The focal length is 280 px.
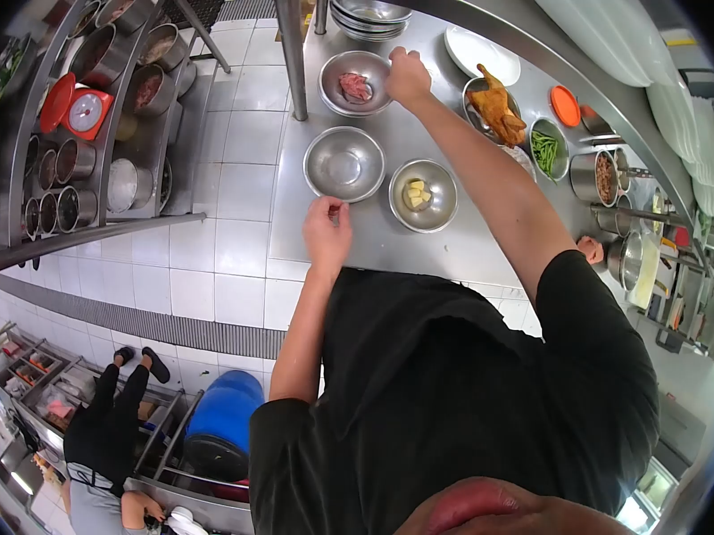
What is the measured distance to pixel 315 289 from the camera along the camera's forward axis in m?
0.455

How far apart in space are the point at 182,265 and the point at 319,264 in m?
1.320

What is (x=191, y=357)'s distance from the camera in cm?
149.9

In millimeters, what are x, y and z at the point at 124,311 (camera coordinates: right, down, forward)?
(-1582, 285, 1361)

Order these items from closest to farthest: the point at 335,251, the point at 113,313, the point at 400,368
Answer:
the point at 400,368 → the point at 335,251 → the point at 113,313

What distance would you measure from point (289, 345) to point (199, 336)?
1394 millimetres

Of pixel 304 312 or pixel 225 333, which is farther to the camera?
pixel 225 333

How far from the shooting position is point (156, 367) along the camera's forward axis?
1.430 metres

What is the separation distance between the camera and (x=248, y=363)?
155.1 cm

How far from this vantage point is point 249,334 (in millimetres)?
1575

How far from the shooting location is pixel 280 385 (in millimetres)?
414

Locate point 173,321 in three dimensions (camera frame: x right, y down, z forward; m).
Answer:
(-1.161, 0.336, 1.436)

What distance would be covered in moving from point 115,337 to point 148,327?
1.293ft

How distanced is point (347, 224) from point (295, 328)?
0.200 m

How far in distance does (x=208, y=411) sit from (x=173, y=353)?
1.991 ft

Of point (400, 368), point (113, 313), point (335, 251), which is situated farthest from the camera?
point (113, 313)

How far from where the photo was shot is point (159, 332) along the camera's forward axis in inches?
55.93

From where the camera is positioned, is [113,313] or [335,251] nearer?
[335,251]

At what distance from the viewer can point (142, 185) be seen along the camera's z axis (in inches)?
28.24

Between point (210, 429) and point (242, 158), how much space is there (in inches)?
54.12

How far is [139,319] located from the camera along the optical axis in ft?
4.562

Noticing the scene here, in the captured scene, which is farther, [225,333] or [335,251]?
[225,333]

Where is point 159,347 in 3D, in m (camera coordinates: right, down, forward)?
(-1.325, 0.531, 1.449)
